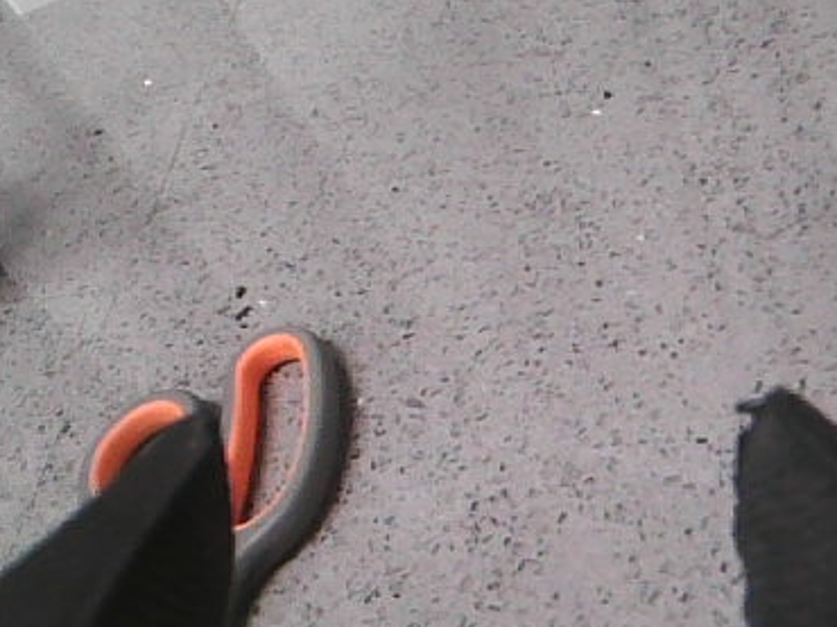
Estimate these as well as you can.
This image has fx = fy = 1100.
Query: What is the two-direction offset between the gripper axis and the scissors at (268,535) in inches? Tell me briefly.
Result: I'd say 2.0in left and 3.9in down.
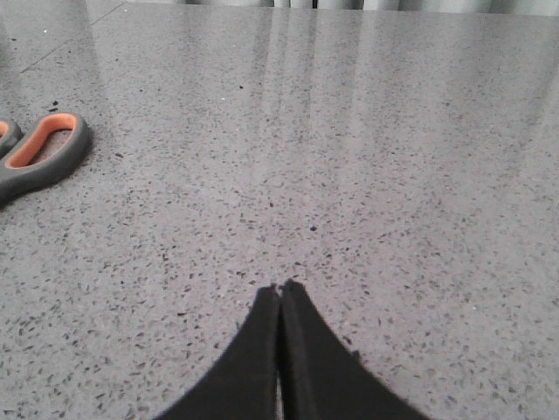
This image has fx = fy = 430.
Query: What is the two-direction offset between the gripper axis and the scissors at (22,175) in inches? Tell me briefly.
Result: I'd say 5.2in left and 0.2in up.
